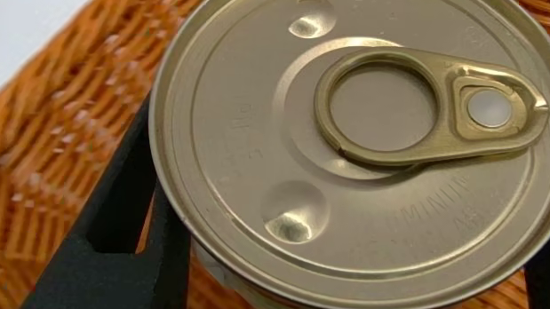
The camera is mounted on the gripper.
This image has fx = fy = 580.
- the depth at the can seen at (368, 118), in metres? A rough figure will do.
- approximately 0.09m
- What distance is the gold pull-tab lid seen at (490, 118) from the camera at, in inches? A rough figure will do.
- approximately 3in
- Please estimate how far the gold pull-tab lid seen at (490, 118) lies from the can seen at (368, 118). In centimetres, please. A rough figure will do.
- approximately 2cm
